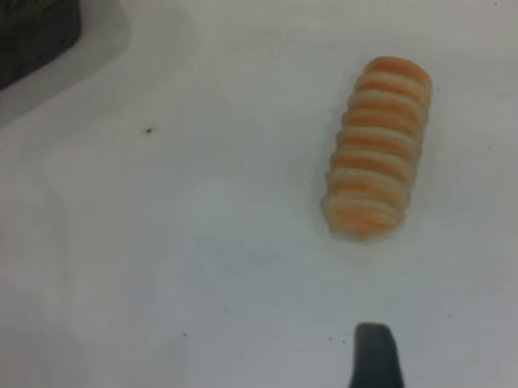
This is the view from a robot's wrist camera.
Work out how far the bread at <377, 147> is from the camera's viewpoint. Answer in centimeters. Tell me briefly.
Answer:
The estimated depth of the bread at <377, 147> from the camera is 40 centimeters.
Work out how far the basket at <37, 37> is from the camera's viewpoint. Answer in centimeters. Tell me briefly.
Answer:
The estimated depth of the basket at <37, 37> from the camera is 47 centimeters.
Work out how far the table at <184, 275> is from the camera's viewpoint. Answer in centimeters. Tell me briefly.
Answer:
The estimated depth of the table at <184, 275> from the camera is 43 centimeters.
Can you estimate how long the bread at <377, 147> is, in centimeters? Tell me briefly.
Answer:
Lengthwise, the bread at <377, 147> comes in at around 14 centimeters.
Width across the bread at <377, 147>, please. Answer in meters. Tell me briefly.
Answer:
The width across the bread at <377, 147> works out to 0.06 meters.
